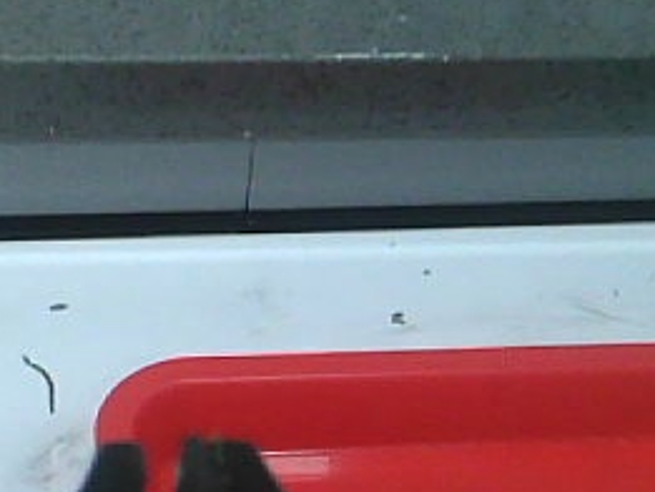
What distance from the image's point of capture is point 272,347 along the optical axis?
0.520 m

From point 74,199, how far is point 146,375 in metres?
0.132

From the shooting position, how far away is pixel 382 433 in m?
0.477

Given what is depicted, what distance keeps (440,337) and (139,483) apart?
434 mm

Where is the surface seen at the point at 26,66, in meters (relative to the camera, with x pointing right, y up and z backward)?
(-0.124, 0.074, -0.496)

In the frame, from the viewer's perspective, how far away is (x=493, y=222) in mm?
610

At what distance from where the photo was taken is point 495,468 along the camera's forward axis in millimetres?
478

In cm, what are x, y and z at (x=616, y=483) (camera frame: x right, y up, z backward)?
(10.7, -8.9, -48.0)

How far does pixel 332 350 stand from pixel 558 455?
0.100m

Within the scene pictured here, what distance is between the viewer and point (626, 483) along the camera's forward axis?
1.577ft

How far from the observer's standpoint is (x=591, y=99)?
56.3cm

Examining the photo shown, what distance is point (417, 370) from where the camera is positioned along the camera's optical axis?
0.471m

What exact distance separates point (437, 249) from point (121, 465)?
1.575ft

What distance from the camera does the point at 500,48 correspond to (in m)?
0.544

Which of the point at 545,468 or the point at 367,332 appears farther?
the point at 367,332

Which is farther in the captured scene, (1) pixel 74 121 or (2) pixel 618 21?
(2) pixel 618 21

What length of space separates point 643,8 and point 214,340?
25.1cm

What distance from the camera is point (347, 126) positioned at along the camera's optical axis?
549 mm

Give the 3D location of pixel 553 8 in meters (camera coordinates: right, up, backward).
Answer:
(0.102, 0.108, -0.579)

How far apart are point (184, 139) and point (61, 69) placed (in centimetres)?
6.5

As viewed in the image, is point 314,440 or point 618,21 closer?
point 314,440

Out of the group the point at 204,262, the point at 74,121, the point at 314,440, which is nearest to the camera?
the point at 314,440

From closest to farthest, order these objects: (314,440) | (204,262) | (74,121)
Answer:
(314,440) < (74,121) < (204,262)
